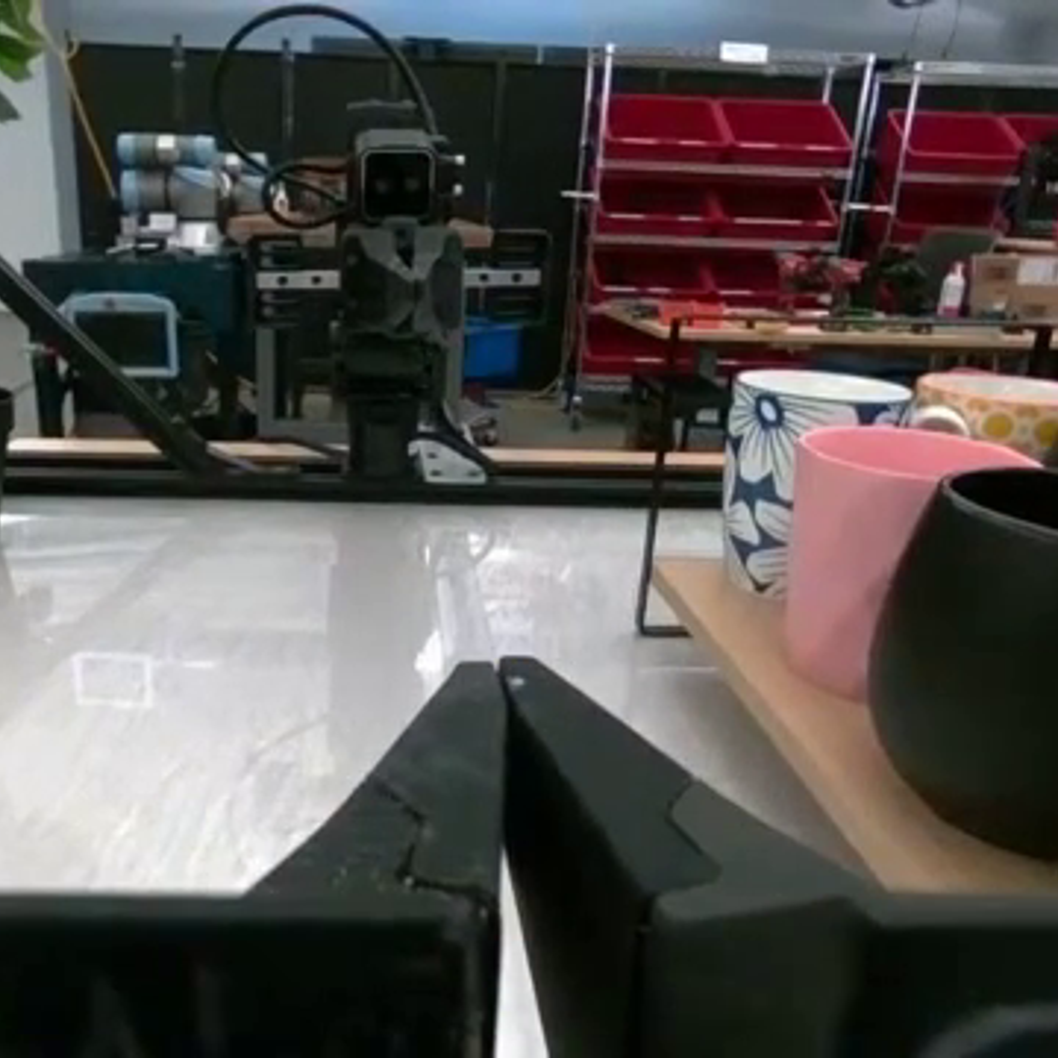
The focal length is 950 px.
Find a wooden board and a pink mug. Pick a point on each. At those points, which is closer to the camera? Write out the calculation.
Wooden board: pixel (918, 853), depth ≈ 29.4 cm
Pink mug: pixel (868, 524), depth ≈ 35.5 cm
Comparison: 29.4 < 35.5
Answer: wooden board
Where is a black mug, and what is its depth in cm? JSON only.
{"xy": [997, 627], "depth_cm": 26.1}
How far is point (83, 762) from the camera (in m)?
0.41
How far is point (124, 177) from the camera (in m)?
2.87
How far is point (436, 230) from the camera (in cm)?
56.2
